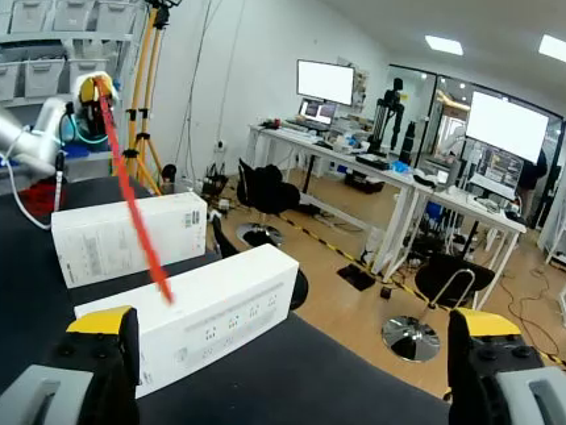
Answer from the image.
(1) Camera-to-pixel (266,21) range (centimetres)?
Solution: It's 268 cm away.
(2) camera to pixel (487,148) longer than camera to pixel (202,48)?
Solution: no
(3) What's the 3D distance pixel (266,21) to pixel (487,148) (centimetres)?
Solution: Roughly 269 cm in a straight line.
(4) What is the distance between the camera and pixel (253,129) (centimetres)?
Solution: 243 cm from the camera.
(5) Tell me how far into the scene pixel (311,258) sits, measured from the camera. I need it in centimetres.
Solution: Estimated at 202 cm.
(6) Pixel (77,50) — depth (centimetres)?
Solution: Approximately 115 cm.
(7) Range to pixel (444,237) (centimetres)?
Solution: Its depth is about 248 cm.
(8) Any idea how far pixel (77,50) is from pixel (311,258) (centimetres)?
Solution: Just about 219 cm.
